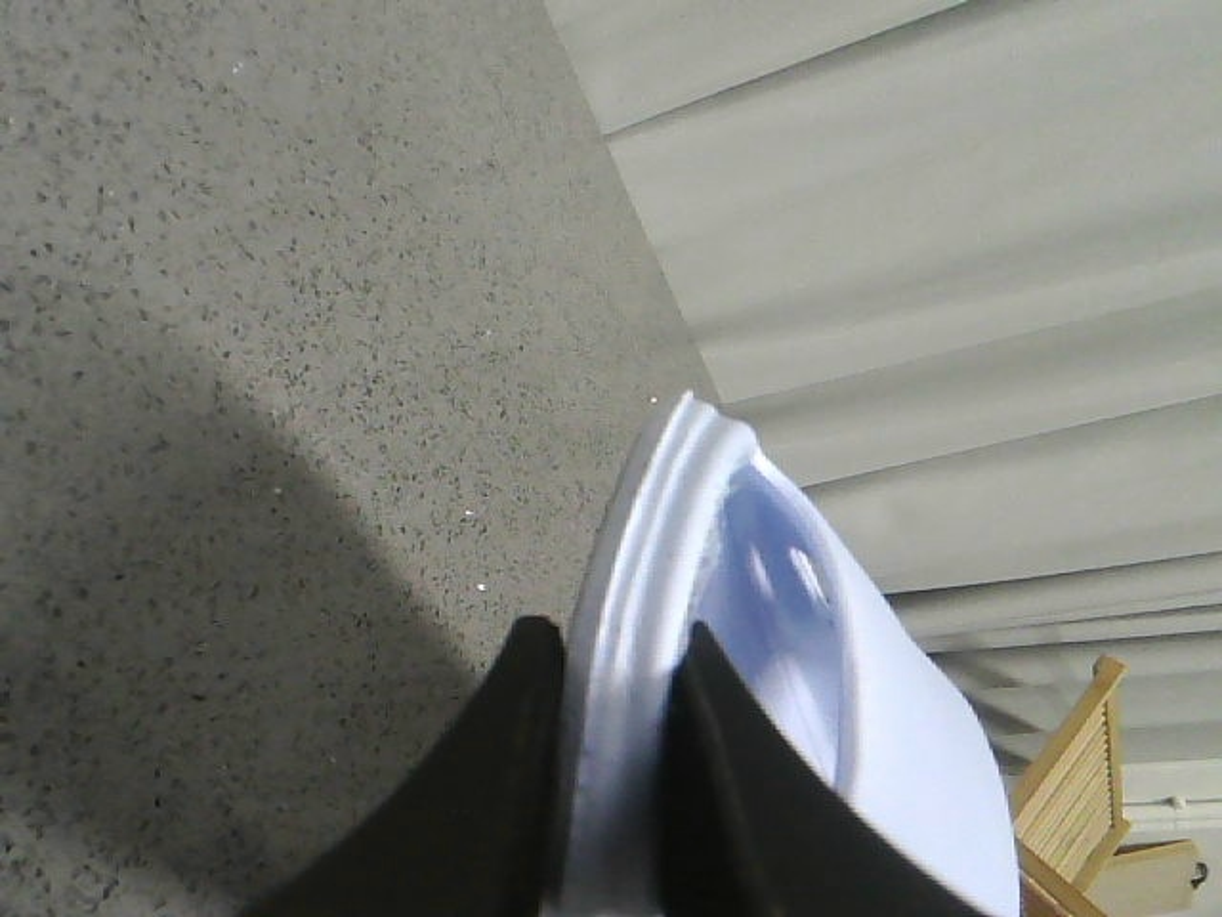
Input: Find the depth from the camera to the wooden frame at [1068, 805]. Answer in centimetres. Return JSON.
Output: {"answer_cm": 100.0}
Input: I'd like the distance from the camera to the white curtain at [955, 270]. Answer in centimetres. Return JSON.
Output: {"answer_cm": 65.1}
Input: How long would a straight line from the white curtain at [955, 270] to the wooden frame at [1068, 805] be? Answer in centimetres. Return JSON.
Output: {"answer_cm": 66.3}
